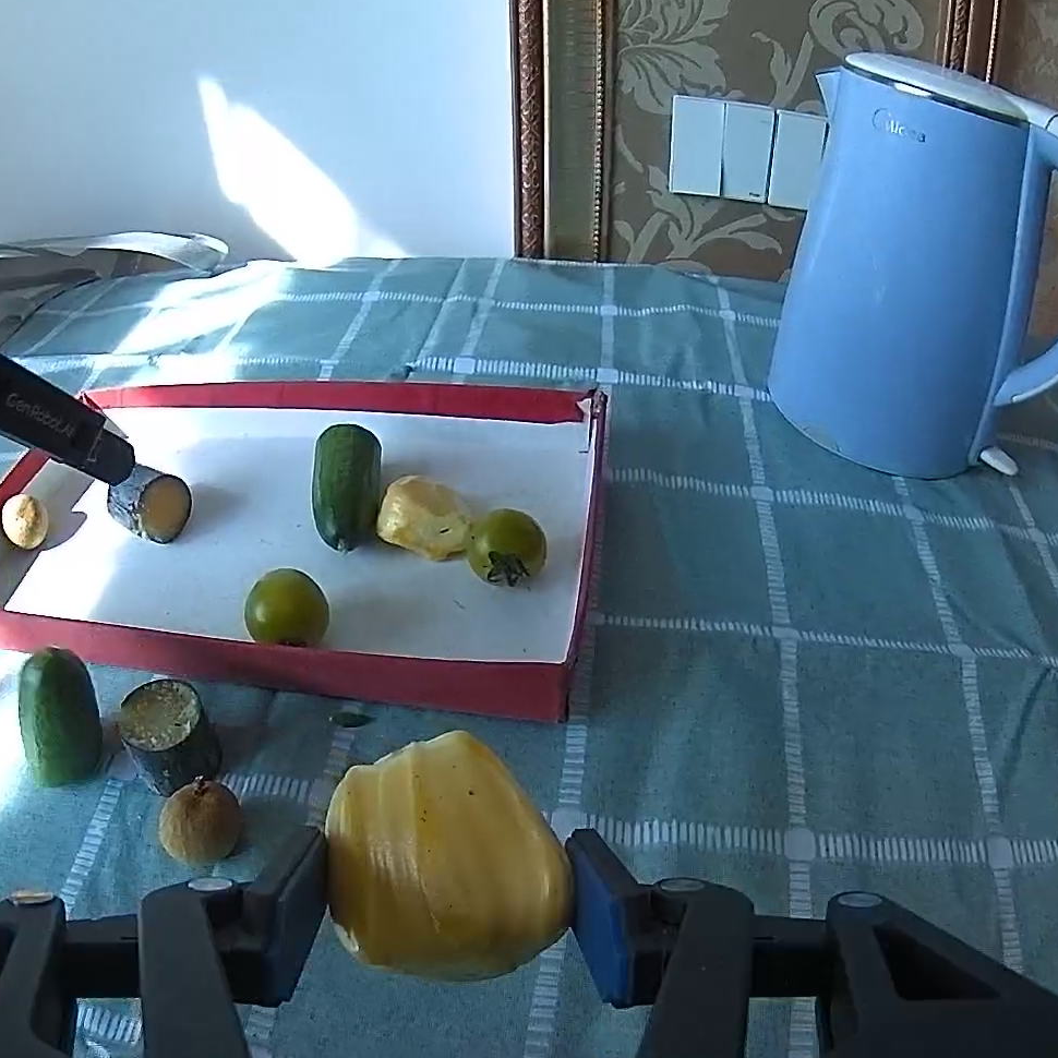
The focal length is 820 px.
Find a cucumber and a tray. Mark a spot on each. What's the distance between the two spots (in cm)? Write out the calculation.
Cucumber: at (346, 453), depth ≈ 38.7 cm
Tray: at (383, 629), depth ≈ 35.2 cm
Offset in the image plane ≈ 9.0 cm
Depth offset = 38.7 − 35.2 = 3.5 cm
Distance = √(offset in the image plane² + depth offset²) = √(9.0² + 3.5²) = 9.7 cm
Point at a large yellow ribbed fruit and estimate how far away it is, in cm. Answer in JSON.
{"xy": [449, 876], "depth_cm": 12.8}
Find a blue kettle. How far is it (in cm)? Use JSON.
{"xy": [910, 290], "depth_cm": 35.1}
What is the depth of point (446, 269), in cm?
61.0
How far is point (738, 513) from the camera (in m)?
0.397
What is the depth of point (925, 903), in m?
0.254
